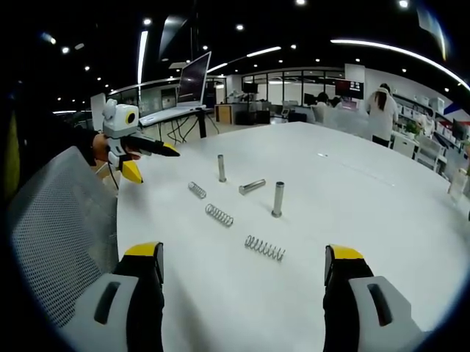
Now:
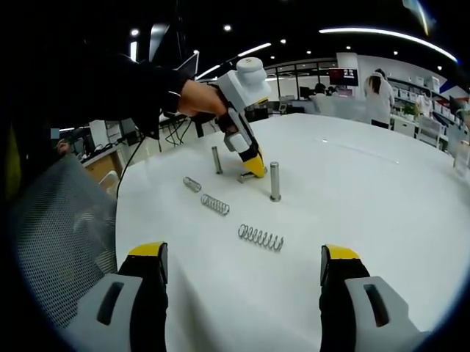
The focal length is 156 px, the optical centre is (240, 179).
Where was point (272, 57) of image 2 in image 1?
[280, 61]
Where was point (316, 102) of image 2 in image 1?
[319, 111]
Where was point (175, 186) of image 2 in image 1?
[178, 190]
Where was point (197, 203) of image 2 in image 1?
[202, 211]
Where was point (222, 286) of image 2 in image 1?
[227, 293]
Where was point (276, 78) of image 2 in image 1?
[282, 82]
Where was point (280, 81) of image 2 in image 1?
[285, 85]
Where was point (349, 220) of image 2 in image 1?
[342, 240]
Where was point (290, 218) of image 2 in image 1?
[289, 235]
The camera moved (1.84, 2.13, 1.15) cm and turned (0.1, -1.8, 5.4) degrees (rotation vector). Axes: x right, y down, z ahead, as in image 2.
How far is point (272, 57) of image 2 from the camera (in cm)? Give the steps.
In image 1: (280, 61)
Lens distortion: too large to triangulate
Estimated depth ~ 421.9 cm
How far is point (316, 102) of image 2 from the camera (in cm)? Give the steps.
In image 1: (319, 111)
Lens distortion: too large to triangulate
Estimated depth ~ 119.2 cm
